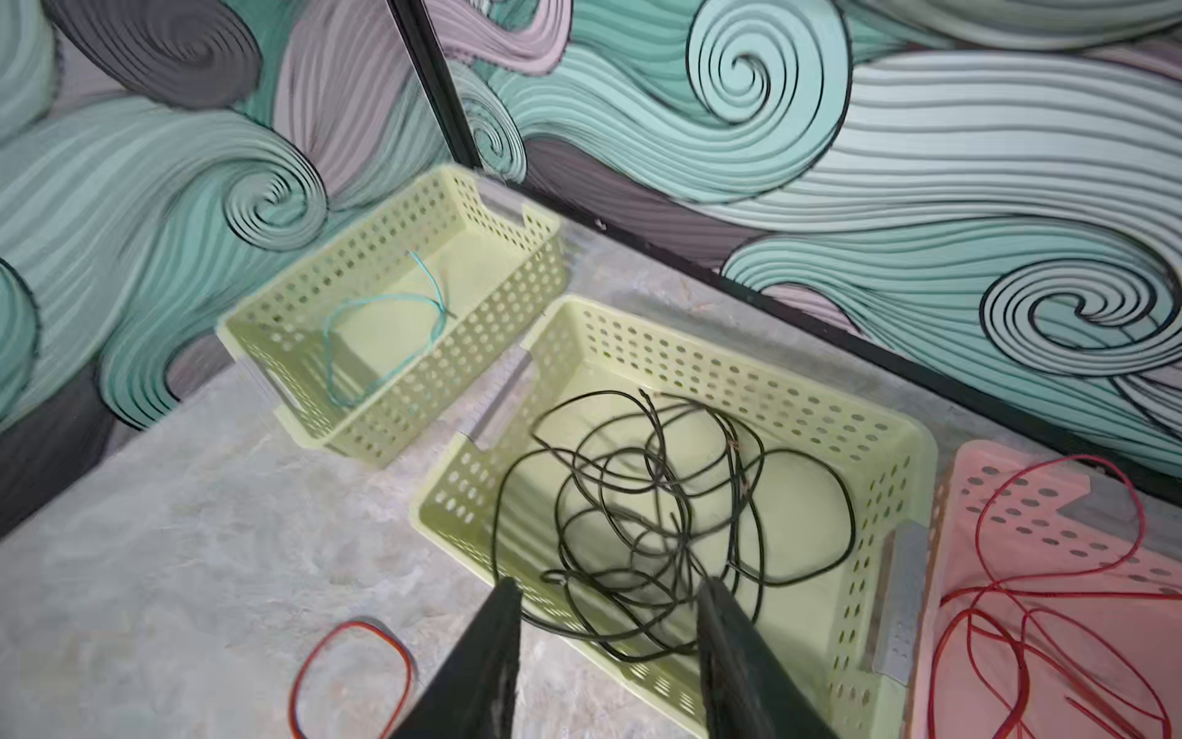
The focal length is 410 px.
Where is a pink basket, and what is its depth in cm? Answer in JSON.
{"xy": [1032, 540], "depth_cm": 29.6}
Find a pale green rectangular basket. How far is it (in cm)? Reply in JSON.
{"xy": [494, 263], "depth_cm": 53.0}
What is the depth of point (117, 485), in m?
0.41
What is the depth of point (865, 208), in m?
0.35
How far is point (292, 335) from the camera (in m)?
0.46
